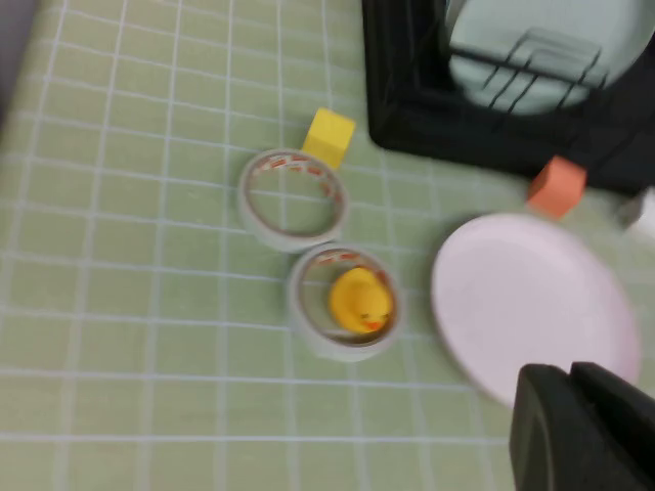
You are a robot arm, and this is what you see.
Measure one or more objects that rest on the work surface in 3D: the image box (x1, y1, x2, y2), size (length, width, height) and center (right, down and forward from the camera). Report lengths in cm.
- roll of tape: [287, 242, 405, 362], [9.5, 8.8, 1.7], [1.0, 4.4, 47.6] cm
- yellow cube: [302, 107, 355, 170], [3.6, 3.5, 3.9], [-0.2, -8.8, 53.9] cm
- roll of tape: [237, 149, 348, 252], [9.5, 9.1, 1.8], [-2.9, -3.7, 51.2] cm

